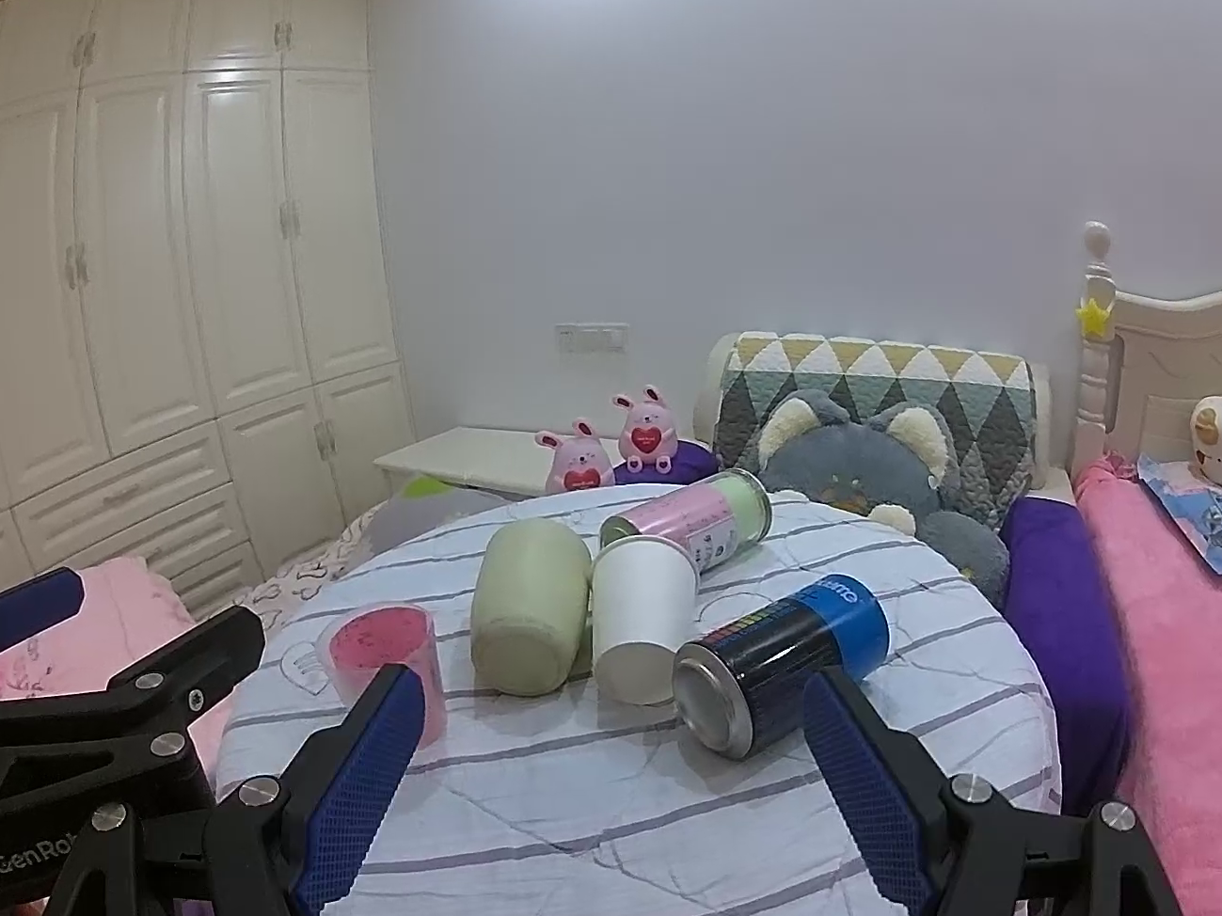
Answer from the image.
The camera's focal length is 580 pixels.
Question: Could a parallel gripper set to 15 centimetres close around the pale green cup near [530, 608]?
Answer: Yes

Question: Is the striped cloth farther from the camera than the pale green cup near [530, 608], or is it the other way around?
Answer: pale green cup

Question: Compute the depth of the white paper cup near [645, 617] in camera coordinates. Give it in cm. Number only.
Answer: 32.2

